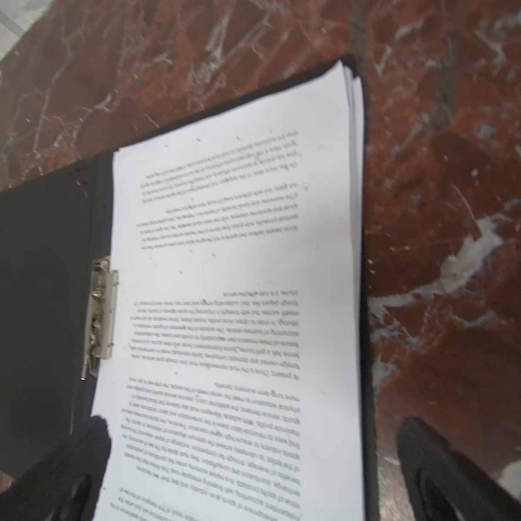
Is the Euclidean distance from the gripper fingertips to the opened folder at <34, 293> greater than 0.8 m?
No

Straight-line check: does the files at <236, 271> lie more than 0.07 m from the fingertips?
Yes

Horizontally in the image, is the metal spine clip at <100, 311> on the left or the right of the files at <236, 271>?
Left

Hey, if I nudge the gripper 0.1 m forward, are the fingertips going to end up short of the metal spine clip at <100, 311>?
Yes

